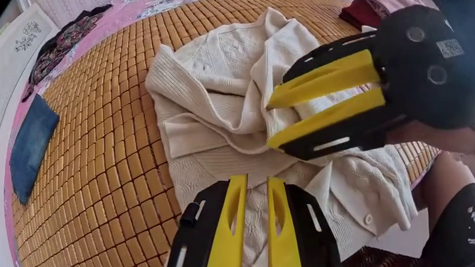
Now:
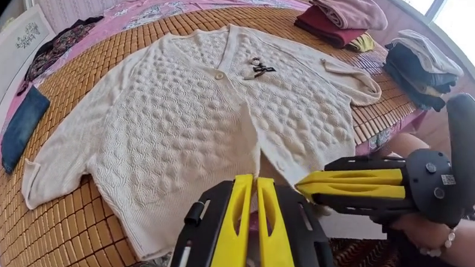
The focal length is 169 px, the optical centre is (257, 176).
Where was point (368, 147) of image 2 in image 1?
[420, 173]
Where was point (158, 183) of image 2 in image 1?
hidden
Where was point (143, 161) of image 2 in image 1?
hidden
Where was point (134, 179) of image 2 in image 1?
hidden
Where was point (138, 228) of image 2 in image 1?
out of view
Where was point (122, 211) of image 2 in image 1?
out of view
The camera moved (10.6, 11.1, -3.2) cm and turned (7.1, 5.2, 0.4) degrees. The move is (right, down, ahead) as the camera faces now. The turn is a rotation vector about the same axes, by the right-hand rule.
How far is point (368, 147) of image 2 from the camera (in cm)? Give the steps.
Same point in image 1: (420, 173)
Lens distortion: too large to triangulate
Depth by eye ~ 39.5 cm
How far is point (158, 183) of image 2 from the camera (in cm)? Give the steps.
Same point in image 1: hidden, so can't triangulate
Depth by eye ~ 23.9 cm
